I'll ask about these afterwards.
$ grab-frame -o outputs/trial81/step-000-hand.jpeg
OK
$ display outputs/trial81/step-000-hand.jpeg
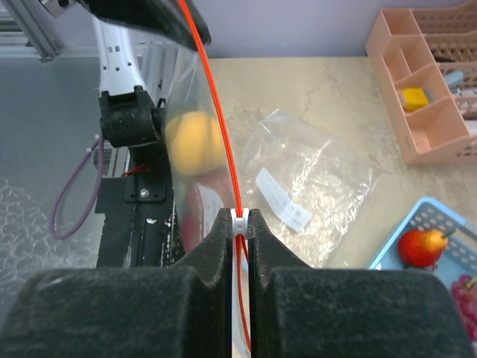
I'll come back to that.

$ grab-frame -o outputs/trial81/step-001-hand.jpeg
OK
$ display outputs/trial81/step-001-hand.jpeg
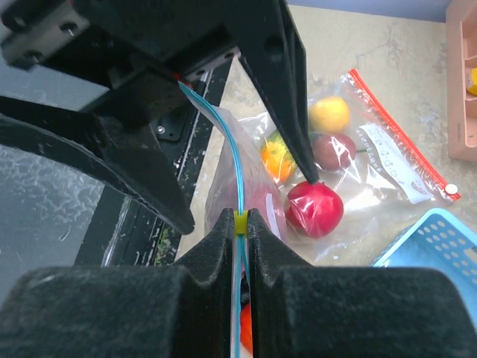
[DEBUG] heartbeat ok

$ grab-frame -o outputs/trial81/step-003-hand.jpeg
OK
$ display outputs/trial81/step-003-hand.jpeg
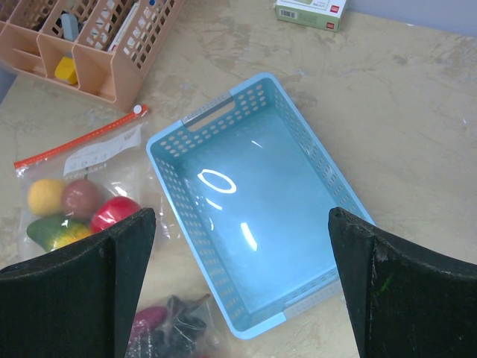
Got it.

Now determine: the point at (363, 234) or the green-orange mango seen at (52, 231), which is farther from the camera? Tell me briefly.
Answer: It's the green-orange mango seen at (52, 231).
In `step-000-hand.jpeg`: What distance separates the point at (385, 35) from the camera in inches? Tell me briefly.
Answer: Maybe 23.3 in.
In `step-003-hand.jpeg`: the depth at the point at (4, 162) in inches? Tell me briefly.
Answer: That's 22.1 in.
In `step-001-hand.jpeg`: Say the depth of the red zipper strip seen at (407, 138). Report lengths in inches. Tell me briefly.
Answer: Depth: 18.7 in.
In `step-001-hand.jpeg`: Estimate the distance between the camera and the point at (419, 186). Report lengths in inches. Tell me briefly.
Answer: Its depth is about 17.7 in.
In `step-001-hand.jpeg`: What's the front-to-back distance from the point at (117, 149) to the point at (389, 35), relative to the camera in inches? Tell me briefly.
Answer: The point at (389, 35) is 15.9 in farther back.
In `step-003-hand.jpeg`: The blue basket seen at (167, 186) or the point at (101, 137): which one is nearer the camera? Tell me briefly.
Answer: The closer one is the blue basket seen at (167, 186).
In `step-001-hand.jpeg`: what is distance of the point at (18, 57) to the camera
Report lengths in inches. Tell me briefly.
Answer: About 4.5 in.
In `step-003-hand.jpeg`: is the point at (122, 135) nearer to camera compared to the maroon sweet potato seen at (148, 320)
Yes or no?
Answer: no
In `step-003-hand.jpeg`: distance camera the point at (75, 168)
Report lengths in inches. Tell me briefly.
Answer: Looks like 19.1 in.
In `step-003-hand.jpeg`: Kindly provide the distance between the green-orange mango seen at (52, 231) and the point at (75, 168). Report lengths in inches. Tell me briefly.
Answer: Close to 4.2 in.
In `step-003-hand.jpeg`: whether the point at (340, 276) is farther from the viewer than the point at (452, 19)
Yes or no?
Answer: no
